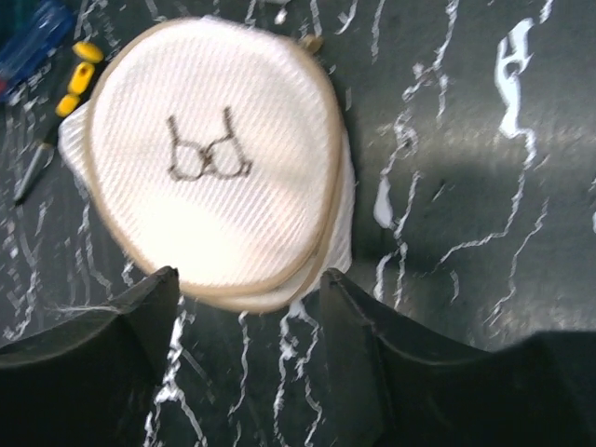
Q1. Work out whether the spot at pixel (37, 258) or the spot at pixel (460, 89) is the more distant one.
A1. the spot at pixel (37, 258)

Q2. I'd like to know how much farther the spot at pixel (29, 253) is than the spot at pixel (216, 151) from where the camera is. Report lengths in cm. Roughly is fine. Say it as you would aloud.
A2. ten centimetres

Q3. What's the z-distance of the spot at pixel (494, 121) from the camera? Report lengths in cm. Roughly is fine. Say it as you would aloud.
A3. twenty centimetres

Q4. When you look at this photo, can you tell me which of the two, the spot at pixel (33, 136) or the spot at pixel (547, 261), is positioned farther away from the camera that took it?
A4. the spot at pixel (33, 136)

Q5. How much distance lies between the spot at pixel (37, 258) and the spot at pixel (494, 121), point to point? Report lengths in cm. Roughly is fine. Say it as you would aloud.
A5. thirty-five centimetres

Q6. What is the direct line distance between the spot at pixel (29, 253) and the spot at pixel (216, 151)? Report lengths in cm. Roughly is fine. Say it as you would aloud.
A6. twenty-two centimetres

